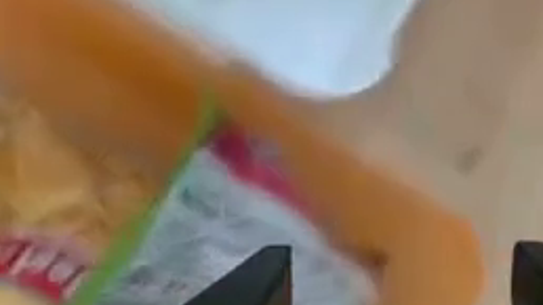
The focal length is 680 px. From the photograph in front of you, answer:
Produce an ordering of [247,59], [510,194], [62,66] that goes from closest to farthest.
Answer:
[247,59], [62,66], [510,194]

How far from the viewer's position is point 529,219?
282 millimetres

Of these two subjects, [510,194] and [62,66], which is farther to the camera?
[510,194]

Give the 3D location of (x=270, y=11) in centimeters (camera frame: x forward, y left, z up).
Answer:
(27.2, 0.0, 5.6)

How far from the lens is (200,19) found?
0.19 metres

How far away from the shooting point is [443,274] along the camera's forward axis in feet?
0.90

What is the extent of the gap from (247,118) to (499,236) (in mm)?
116

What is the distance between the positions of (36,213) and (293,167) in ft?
0.32

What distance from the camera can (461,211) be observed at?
0.28 metres

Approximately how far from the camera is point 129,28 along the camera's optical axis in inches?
10.50

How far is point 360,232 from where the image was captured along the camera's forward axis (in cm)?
27.1

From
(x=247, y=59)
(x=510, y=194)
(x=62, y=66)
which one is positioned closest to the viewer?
(x=247, y=59)

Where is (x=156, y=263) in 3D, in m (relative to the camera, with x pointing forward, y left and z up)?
(0.198, 0.032, -0.032)

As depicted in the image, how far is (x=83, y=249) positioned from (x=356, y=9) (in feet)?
0.46

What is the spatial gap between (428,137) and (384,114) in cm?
2.1

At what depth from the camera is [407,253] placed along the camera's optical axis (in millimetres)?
273

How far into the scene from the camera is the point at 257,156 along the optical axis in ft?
0.70

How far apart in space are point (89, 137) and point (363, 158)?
0.10 metres

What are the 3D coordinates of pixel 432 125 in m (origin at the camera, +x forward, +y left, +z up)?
(0.281, -0.068, 0.011)

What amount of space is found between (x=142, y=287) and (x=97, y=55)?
4.11 inches

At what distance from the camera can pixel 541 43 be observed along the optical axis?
293 millimetres

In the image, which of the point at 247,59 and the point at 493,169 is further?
the point at 493,169
